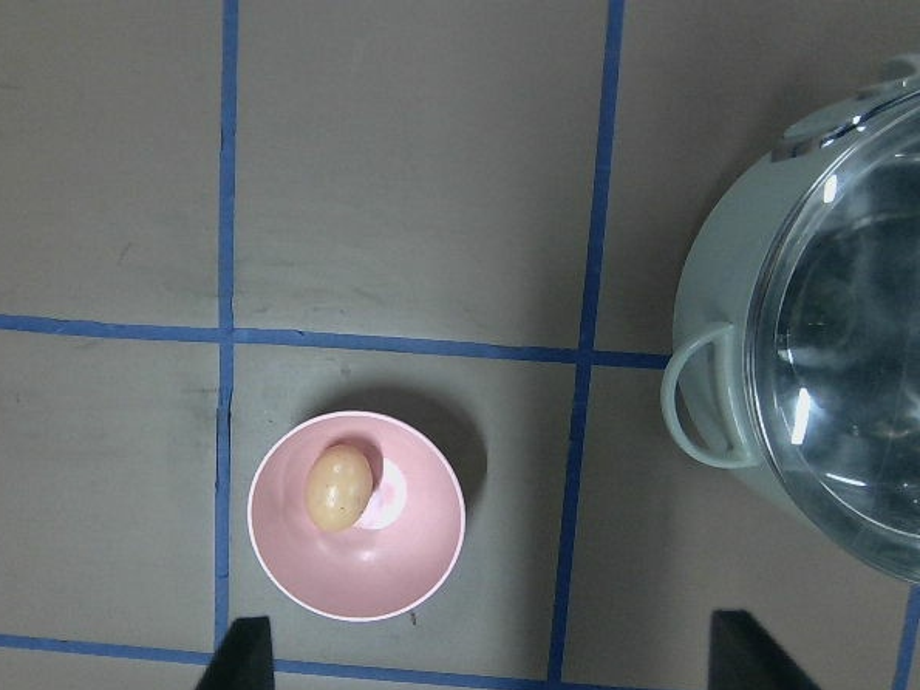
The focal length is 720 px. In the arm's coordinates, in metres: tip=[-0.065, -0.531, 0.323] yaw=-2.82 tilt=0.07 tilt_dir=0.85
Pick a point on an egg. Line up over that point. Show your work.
Egg: pixel (337, 486)
Going straight down, the gripper lands at: (476, 392)
Error right in the image ≈ -0.088 m
Error up in the image ≈ -0.054 m
Image right, in the arm's axes = (cos(yaw), sin(yaw)) = (cos(-2.82), sin(-2.82)) = (-0.949, -0.316)
Image up, in the arm's axes = (-sin(yaw), cos(yaw)) = (0.316, -0.949)
Move = error right × image right + error up × image up = -0.088 × (-0.949, -0.316) + (-0.054) × (0.316, -0.949) = (0.066, 0.079) m
Target = tip + move = (-0.065, -0.531) + (0.066, 0.079) = (0.001, -0.452) m
Distance to move = √(0.066² + 0.079²) = 0.103 m
Lined up already (within 0.02 m)? 0.103 ≥ 0.02, so no
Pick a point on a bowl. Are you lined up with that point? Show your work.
Bowl: pixel (393, 571)
Going straight down, the gripper lands at: (476, 392)
Error right in the image ≈ -0.054 m
Error up in the image ≈ -0.115 m
Image right, in the arm's axes = (cos(yaw), sin(yaw)) = (cos(-2.82), sin(-2.82)) = (-0.949, -0.316)
Image up, in the arm's axes = (-sin(yaw), cos(yaw)) = (0.316, -0.949)
Move = error right × image right + error up × image up = -0.054 × (-0.949, -0.316) + (-0.115) × (0.316, -0.949) = (0.015, 0.126) m
Target = tip + move = (-0.065, -0.531) + (0.015, 0.126) = (-0.050, -0.405) m
Distance to move = √(0.015² + 0.126²) = 0.127 m
Lined up (within 0.02 m)? 0.127 ≥ 0.02, so no
